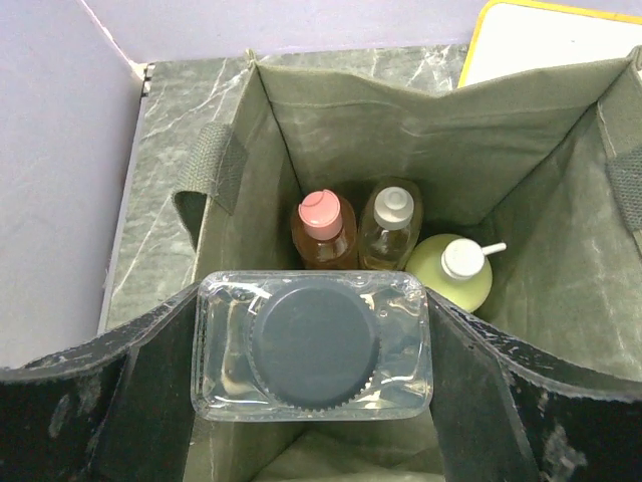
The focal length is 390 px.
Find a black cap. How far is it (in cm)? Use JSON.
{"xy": [315, 336], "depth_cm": 10.3}
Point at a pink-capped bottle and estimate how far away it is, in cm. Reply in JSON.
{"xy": [324, 221], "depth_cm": 28.7}
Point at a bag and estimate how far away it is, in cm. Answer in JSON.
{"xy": [523, 160], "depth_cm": 27.7}
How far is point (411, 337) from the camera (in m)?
0.118
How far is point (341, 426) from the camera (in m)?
0.422
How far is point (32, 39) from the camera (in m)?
0.428
